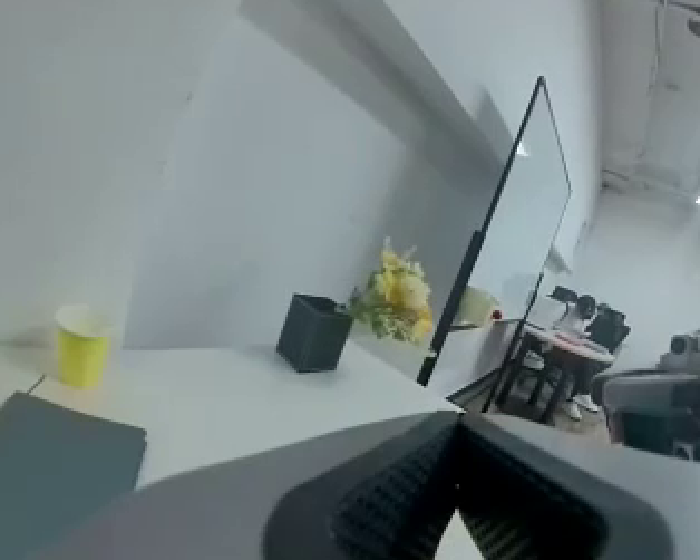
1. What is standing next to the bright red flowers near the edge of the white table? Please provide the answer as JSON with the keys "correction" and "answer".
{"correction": "The flowers are mainly yellow, not bright red.", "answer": "a dark, square, box-like container"}
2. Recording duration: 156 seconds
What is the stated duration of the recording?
156 seconds
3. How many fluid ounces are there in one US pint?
16 fluid ounces
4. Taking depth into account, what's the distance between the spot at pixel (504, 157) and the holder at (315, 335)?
Measured point to point, the spot at pixel (504, 157) and the holder at (315, 335) are 42.3 inches apart.
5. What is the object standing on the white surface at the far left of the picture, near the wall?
It is a yellow cup.
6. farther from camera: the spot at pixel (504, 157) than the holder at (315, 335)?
yep
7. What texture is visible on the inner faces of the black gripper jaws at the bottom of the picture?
The inner faces have a textured pattern of small, regularly repeated marks.
